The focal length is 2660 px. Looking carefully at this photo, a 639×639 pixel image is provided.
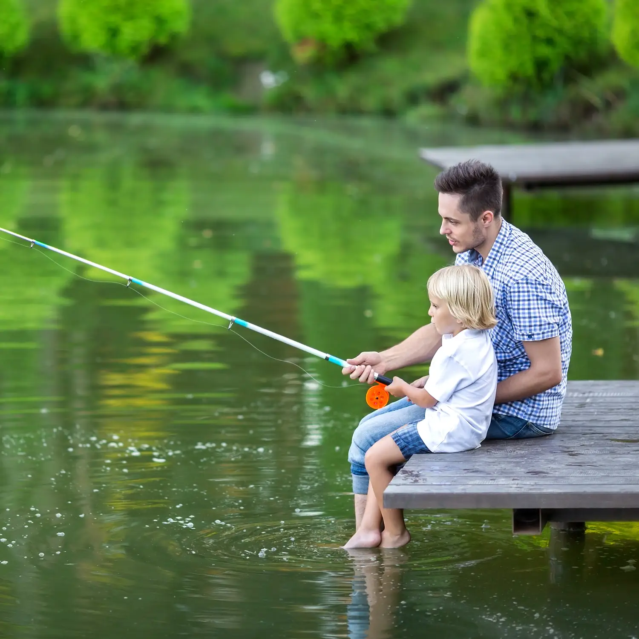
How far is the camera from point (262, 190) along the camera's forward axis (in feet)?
119

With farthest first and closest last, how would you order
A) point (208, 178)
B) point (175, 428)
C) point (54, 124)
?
point (54, 124)
point (208, 178)
point (175, 428)

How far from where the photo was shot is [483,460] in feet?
27.0

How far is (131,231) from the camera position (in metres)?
27.5

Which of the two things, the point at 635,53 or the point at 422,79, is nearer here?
the point at 635,53

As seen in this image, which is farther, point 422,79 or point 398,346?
point 422,79

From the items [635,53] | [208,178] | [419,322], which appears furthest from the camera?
[635,53]

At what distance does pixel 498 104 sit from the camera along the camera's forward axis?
62125 millimetres

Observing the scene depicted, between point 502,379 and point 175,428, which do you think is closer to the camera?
point 502,379

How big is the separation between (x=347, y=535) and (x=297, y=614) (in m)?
1.48

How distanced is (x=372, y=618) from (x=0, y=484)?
3.28 metres

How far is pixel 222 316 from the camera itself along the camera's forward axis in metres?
9.36

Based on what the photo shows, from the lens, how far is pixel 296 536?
9.53 meters

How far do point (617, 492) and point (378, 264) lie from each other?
16032 millimetres

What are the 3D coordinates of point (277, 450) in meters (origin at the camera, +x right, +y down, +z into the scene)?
(-0.19, 0.58, 11.88)

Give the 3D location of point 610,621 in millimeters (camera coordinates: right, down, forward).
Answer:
(863, 896, 7891)

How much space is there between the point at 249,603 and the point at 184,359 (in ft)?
24.4

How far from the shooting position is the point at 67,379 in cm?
1466

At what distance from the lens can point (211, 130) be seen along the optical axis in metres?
64.4

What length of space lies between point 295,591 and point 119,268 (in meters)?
14.2

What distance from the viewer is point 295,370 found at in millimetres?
15273

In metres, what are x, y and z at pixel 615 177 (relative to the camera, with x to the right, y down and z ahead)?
(3.15, -1.52, 28.31)

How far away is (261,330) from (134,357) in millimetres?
6656
